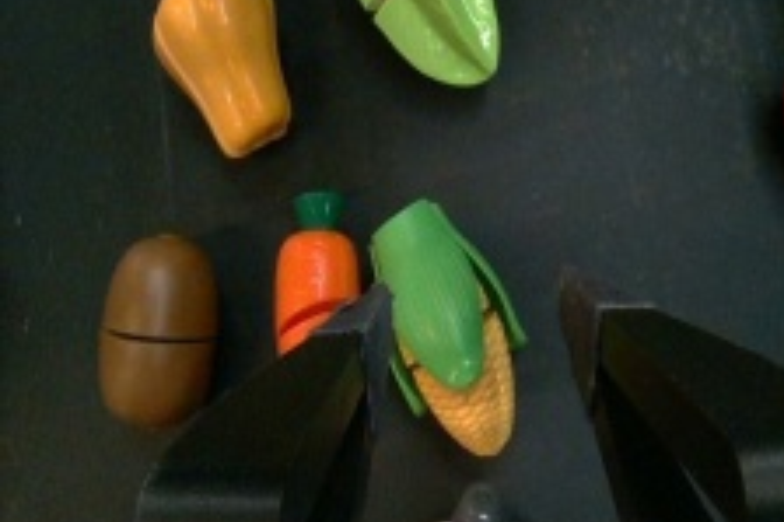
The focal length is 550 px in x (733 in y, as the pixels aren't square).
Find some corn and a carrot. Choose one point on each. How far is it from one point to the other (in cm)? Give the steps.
Corn: at (449, 331), depth ~ 19.9 cm
Carrot: at (316, 275), depth ~ 20.5 cm
Offset across the image ~ 5.2 cm
Depth offset = 20.5 - 19.9 = 0.6 cm
Total distance = sqrt(offset across the image**2 + depth offset**2) = sqrt(5.2**2 + 0.6**2) = 5.2 cm
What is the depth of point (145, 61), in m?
0.256
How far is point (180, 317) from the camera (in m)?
0.202
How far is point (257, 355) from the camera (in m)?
0.238
